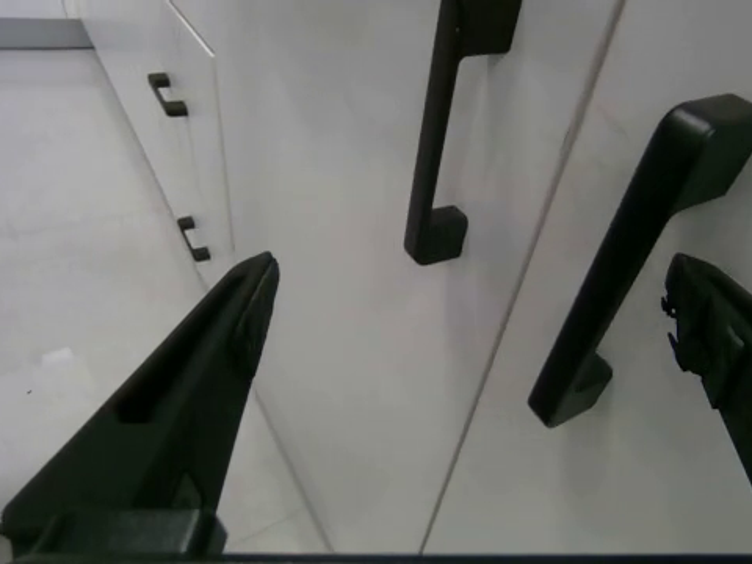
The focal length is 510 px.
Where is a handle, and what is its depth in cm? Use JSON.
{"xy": [710, 132], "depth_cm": 8.3}
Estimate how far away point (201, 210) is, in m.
0.687
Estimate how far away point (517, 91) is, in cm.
14.2
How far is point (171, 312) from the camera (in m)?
0.906
